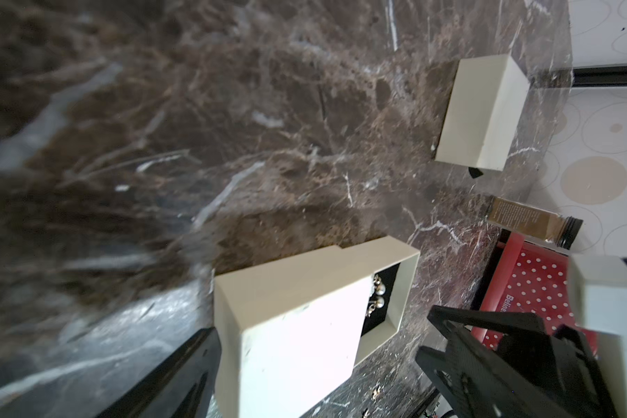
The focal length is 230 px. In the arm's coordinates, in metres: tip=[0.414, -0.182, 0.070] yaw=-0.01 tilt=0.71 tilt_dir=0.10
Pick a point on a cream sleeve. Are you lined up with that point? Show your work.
Cream sleeve: pixel (289, 343)
Where the gripper would land, going straight down: (306, 314)
Offset right in the image ~ -0.009 m
Offset up in the image ~ -0.011 m
Image right, in the arm's axes = (cos(yaw), sin(yaw)) = (cos(-0.01), sin(-0.01)) = (1.000, -0.010)
Image up, in the arm's axes = (-sin(yaw), cos(yaw)) = (0.010, 1.000)
Move = offset right * image right + offset up * image up = -0.009 * (1.000, -0.010) + (-0.011) * (0.010, 1.000) = (-0.009, -0.011) m
Goal = tip + move = (0.414, -0.182) + (-0.009, -0.011) = (0.405, -0.193) m
Length of the move = sqrt((-0.009)**2 + (-0.011)**2) = 0.014 m
Lined up (within 0.02 m)? 0.014 < 0.02, so yes
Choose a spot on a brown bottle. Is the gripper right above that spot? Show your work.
Brown bottle: pixel (531, 222)
Where the gripper would land, going straight down: (306, 314)
Offset right in the image ~ 0.378 m
Offset up in the image ~ -0.066 m (measured in the arm's xy plane; from this camera angle, the point appears above the landing spot)
Image right, in the arm's axes = (cos(yaw), sin(yaw)) = (cos(-0.01), sin(-0.01)) = (1.000, -0.010)
Image up, in the arm's axes = (-sin(yaw), cos(yaw)) = (0.010, 1.000)
Move = offset right * image right + offset up * image up = 0.378 * (1.000, -0.010) + (-0.066) * (0.010, 1.000) = (0.377, -0.070) m
Goal = tip + move = (0.414, -0.182) + (0.377, -0.070) = (0.791, -0.252) m
Length of the move = sqrt(0.377**2 + (-0.070)**2) = 0.383 m
Lined up (within 0.02 m)? 0.383 >= 0.02, so no
